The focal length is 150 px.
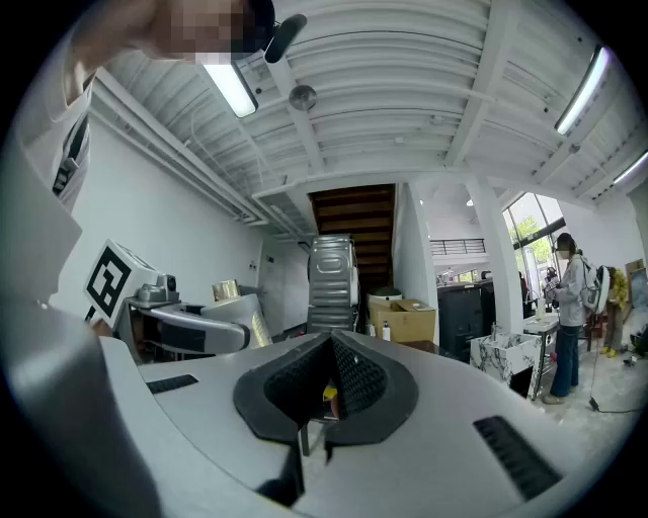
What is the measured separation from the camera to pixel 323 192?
7.254ft

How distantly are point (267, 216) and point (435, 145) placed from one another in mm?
2724

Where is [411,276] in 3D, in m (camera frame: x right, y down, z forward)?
(1.126, 0.262, 1.938)

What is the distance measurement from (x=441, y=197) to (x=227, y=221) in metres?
6.97

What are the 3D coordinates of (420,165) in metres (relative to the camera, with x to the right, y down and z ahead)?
(1.105, -1.115, 1.522)

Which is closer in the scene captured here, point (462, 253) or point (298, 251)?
point (298, 251)

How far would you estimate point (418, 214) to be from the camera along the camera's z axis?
1609 millimetres

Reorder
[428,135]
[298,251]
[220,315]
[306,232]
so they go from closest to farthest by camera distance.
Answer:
[220,315]
[428,135]
[306,232]
[298,251]

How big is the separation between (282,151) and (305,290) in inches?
156.80

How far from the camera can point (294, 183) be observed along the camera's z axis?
181.4 centimetres

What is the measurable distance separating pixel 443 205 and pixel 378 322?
665.1cm

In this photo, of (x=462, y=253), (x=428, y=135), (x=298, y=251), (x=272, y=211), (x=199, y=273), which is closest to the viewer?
(x=428, y=135)

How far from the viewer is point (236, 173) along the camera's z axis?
6.044 ft

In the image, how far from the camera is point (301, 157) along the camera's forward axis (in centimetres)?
171.1

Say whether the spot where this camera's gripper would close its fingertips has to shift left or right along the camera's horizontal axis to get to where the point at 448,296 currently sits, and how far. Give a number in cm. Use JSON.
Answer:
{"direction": "right", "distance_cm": 131.2}

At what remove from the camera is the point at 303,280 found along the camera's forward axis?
191.89 inches

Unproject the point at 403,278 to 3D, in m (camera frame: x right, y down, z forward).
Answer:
(1.226, 0.350, 2.369)

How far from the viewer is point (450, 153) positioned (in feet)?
4.50

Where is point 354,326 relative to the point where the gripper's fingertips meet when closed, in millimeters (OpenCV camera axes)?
(275, 665, 1399)

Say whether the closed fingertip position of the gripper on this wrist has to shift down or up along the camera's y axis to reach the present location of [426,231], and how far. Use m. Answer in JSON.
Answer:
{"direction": "up", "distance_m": 0.351}

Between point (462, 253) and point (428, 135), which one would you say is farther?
point (462, 253)

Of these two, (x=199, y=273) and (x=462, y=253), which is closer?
(x=199, y=273)

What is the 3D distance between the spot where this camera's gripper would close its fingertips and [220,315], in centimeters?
9.9

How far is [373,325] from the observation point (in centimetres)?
122.1

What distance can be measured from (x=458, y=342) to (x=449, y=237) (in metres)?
6.74

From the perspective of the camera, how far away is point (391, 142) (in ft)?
4.75

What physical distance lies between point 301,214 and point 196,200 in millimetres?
1736
